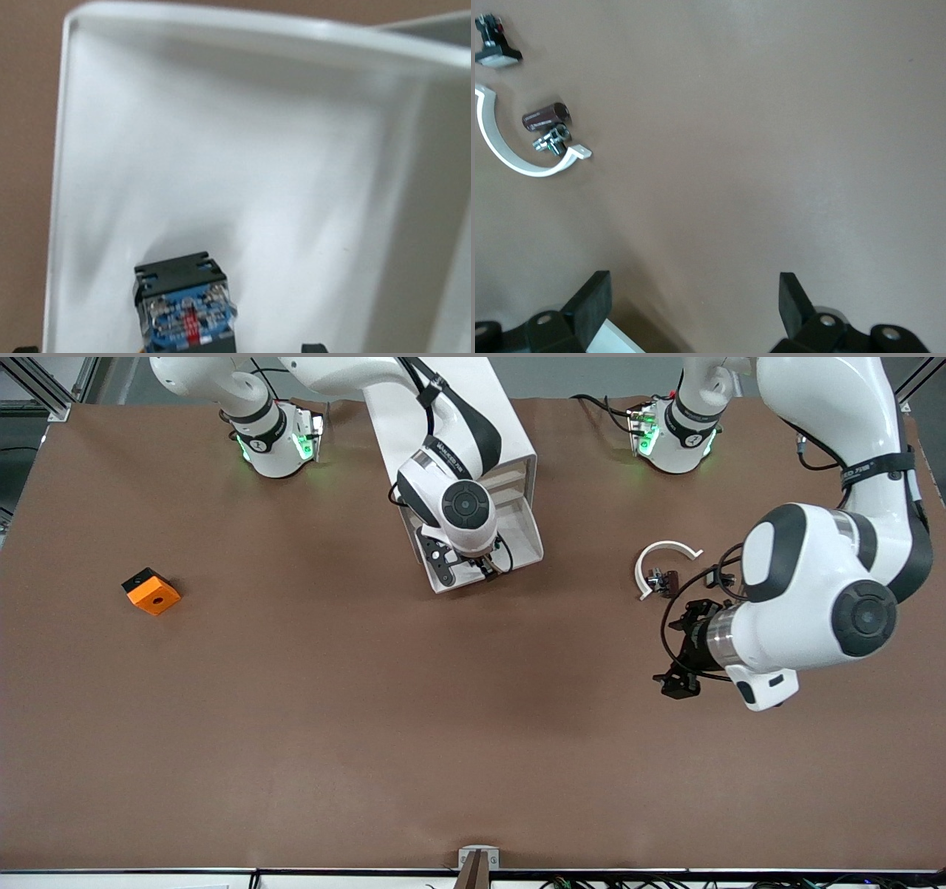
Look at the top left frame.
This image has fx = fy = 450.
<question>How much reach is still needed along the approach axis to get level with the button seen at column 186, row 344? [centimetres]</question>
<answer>0.7 cm</answer>
